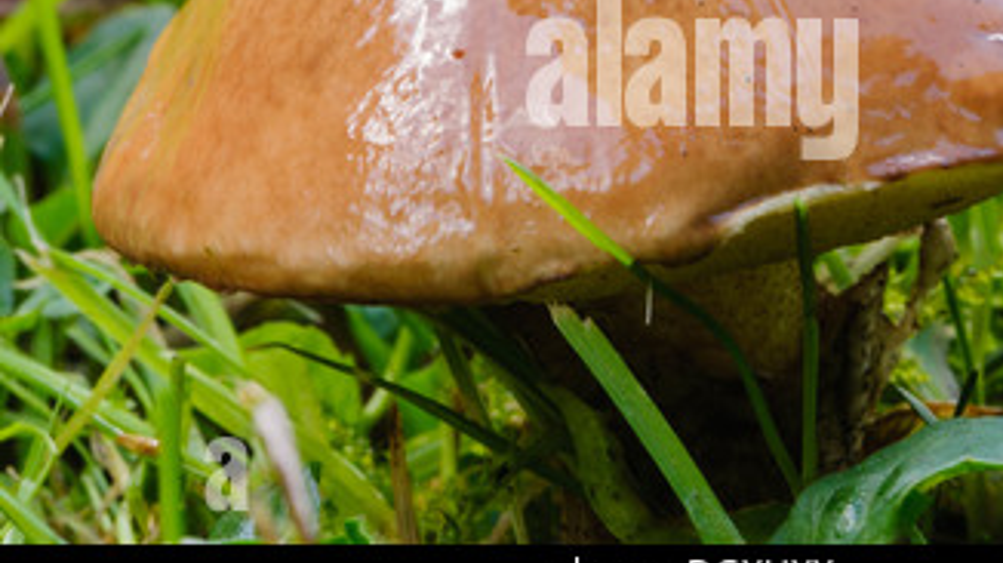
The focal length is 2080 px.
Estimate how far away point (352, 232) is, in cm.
15.9
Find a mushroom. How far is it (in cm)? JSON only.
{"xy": [604, 59], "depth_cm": 16.1}
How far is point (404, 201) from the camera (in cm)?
15.9
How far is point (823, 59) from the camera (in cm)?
16.0
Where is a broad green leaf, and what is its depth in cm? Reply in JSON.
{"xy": [924, 466], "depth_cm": 17.0}
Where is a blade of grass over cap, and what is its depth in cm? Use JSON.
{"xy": [681, 303], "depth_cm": 17.4}
